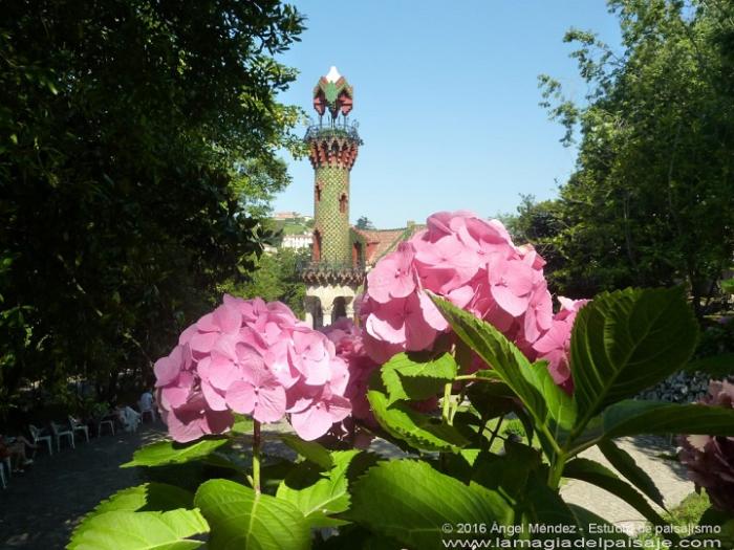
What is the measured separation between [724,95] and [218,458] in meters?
18.8

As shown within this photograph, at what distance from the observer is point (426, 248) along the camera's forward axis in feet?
3.62

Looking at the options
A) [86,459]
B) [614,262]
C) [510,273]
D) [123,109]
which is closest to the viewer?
[510,273]

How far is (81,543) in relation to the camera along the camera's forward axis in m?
0.90

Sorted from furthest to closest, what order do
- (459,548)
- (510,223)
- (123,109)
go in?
(510,223)
(123,109)
(459,548)

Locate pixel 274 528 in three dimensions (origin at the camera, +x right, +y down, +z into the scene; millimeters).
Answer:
(-140, 384, 862)

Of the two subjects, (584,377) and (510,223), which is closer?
(584,377)

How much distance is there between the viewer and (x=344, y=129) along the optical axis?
32.4 m

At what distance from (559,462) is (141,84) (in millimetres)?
4867

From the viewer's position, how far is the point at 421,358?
106 cm

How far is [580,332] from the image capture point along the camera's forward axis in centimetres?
78

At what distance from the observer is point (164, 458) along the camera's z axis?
102 centimetres

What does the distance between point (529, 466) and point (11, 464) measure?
14533 mm

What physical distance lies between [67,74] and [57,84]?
0.98 meters

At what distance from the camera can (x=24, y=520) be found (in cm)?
941

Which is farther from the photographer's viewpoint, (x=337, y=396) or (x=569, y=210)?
(x=569, y=210)

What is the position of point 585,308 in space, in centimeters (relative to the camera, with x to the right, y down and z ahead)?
(29, 4, 75)

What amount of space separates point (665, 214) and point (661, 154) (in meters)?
2.71

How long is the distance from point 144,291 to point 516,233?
25.0 m

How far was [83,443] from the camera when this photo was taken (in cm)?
1603

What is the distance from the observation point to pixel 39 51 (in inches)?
165

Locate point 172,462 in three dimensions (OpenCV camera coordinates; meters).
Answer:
(-0.35, 0.34, 1.02)

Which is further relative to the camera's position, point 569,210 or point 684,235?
point 569,210
